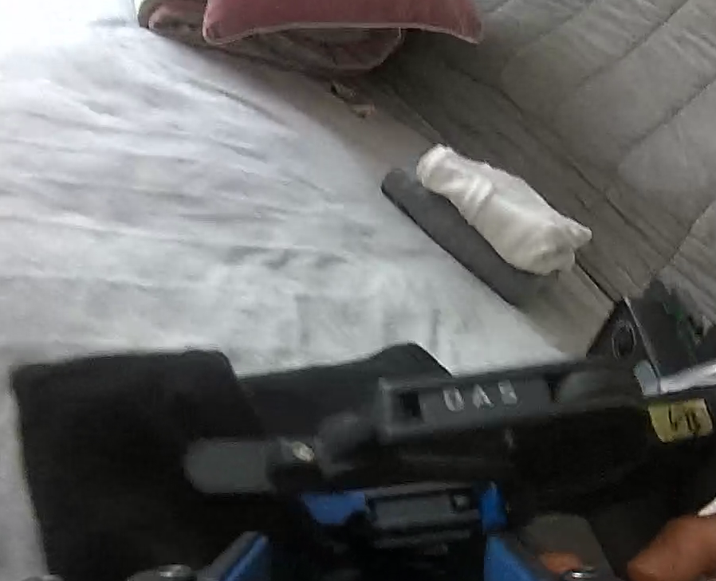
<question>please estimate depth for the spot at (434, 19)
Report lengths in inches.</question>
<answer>32.6</answer>
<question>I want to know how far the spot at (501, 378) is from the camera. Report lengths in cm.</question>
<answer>16.6</answer>
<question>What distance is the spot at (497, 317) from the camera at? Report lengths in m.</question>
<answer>0.557</answer>
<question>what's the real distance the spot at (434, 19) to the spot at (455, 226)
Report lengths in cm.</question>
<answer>40.7</answer>
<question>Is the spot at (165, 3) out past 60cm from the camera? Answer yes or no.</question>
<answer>Yes</answer>
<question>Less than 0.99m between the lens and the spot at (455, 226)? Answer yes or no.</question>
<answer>Yes</answer>
